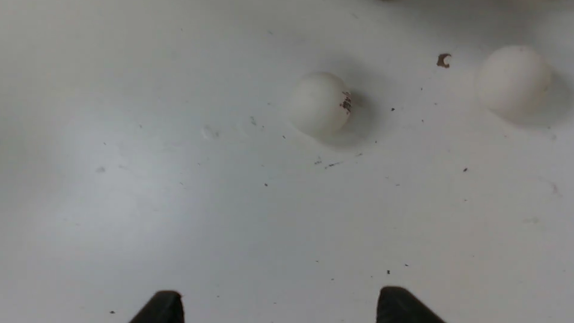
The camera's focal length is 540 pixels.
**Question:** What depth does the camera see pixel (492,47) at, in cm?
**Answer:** around 35.5cm

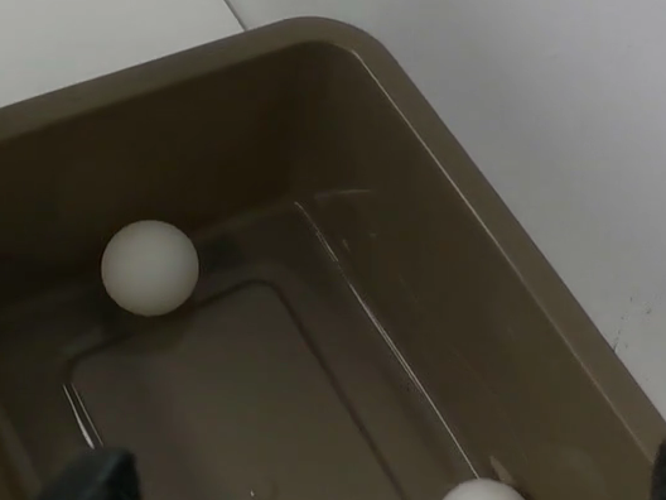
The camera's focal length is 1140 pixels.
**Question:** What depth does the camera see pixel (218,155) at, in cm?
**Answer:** around 49.6cm

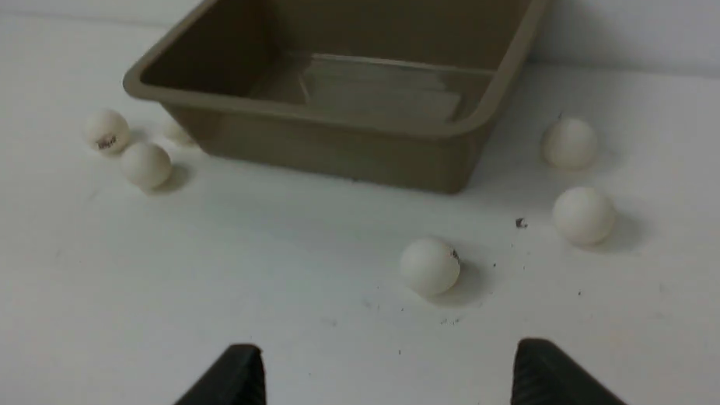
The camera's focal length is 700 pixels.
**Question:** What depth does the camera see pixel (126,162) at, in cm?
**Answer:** around 58.7cm

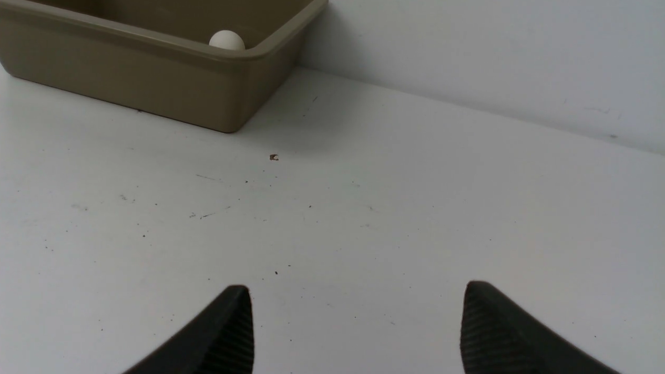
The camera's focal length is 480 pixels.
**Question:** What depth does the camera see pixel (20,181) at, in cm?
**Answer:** around 35.9cm

